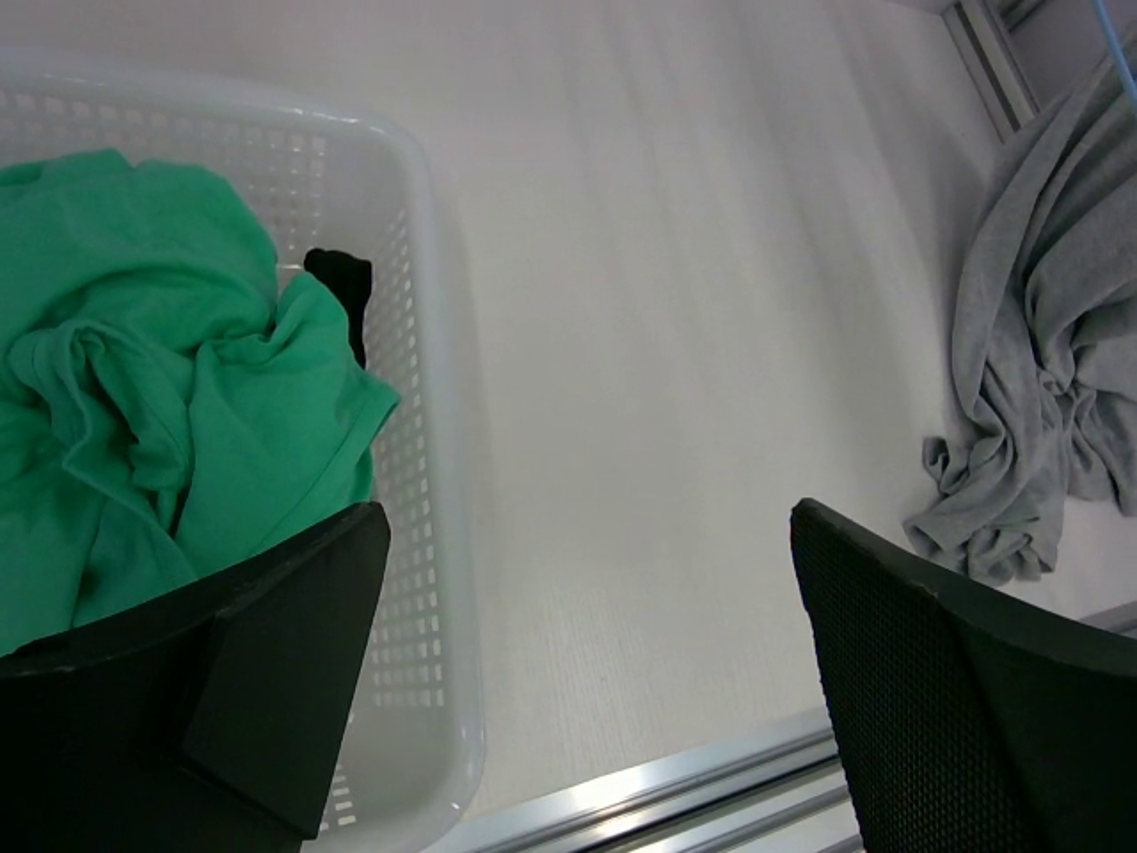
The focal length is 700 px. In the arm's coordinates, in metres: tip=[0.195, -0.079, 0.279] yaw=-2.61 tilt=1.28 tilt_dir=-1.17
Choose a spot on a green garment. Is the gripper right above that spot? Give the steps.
Green garment: at (190, 416)
Spot straight below the gripper: (430, 613)
Error right in the image: about -0.100 m
Error up in the image: about 0.059 m
Image right, in the arm's axes = (cos(yaw), sin(yaw)) = (cos(-2.61), sin(-2.61)) = (-0.862, -0.507)
Image up, in the arm's axes = (-sin(yaw), cos(yaw)) = (0.507, -0.862)
Move = error right * image right + error up * image up = -0.100 * (-0.862, -0.507) + 0.059 * (0.507, -0.862) = (0.116, 0.000) m
Goal = tip + move = (0.195, -0.079) + (0.116, 0.000) = (0.311, -0.079) m
Length of the move = sqrt(0.116^2 + 0.000^2) = 0.116 m
Lined up (within 0.02 m)? 0.116 >= 0.02, so no
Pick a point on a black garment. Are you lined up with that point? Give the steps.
Black garment: at (341, 274)
Spot straight below the gripper: (430, 613)
Error right in the image: about -0.056 m
Error up in the image: about 0.180 m
Image right, in the arm's axes = (cos(yaw), sin(yaw)) = (cos(-2.61), sin(-2.61)) = (-0.862, -0.507)
Image up, in the arm's axes = (-sin(yaw), cos(yaw)) = (0.507, -0.862)
Move = error right * image right + error up * image up = -0.056 * (-0.862, -0.507) + 0.180 * (0.507, -0.862) = (0.140, -0.127) m
Goal = tip + move = (0.195, -0.079) + (0.140, -0.127) = (0.335, -0.206) m
Length of the move = sqrt(0.140^2 + (-0.127)^2) = 0.189 m
Lined up (within 0.02 m)? 0.189 >= 0.02, so no
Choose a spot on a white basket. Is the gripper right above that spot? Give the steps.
White basket: at (333, 178)
Spot straight below the gripper: (430, 613)
Error right in the image: about -0.068 m
Error up in the image: about 0.226 m
Image right, in the arm's axes = (cos(yaw), sin(yaw)) = (cos(-2.61), sin(-2.61)) = (-0.862, -0.507)
Image up, in the arm's axes = (-sin(yaw), cos(yaw)) = (0.507, -0.862)
Move = error right * image right + error up * image up = -0.068 * (-0.862, -0.507) + 0.226 * (0.507, -0.862) = (0.173, -0.160) m
Goal = tip + move = (0.195, -0.079) + (0.173, -0.160) = (0.368, -0.239) m
Length of the move = sqrt(0.173^2 + (-0.160)^2) = 0.236 m
Lined up (within 0.02 m)? 0.236 >= 0.02, so no
